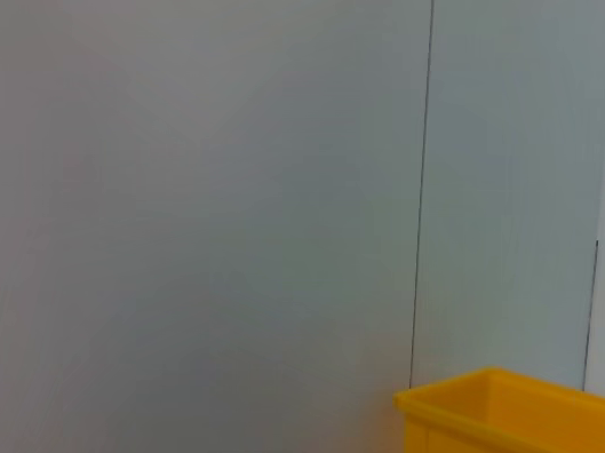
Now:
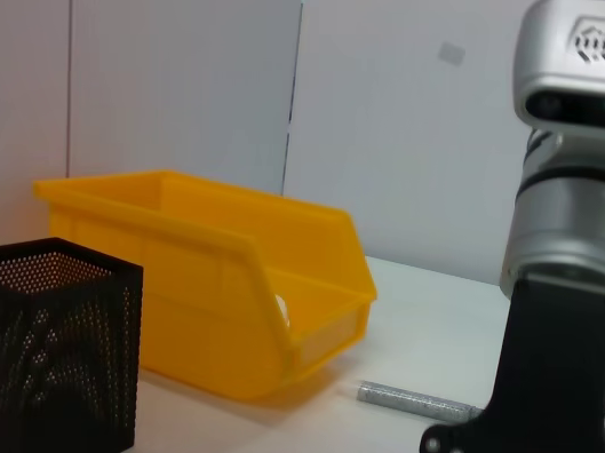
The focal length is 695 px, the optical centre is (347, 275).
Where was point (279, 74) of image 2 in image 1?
[582, 253]
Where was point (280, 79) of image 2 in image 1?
[583, 257]
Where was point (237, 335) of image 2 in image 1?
out of view
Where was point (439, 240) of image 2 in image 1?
out of view
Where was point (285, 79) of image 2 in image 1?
[587, 256]
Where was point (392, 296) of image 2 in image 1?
out of view
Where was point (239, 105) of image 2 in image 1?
[547, 289]
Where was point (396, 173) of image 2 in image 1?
out of view
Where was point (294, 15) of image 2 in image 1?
[595, 196]
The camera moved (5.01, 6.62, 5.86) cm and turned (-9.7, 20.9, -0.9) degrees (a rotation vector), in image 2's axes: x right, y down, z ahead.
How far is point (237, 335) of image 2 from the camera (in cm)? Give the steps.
Same point in image 1: out of view, so can't triangulate
Depth ≈ 45.1 cm
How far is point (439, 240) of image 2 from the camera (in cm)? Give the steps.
Same point in image 1: out of view, so can't triangulate
Depth ≈ 90.6 cm
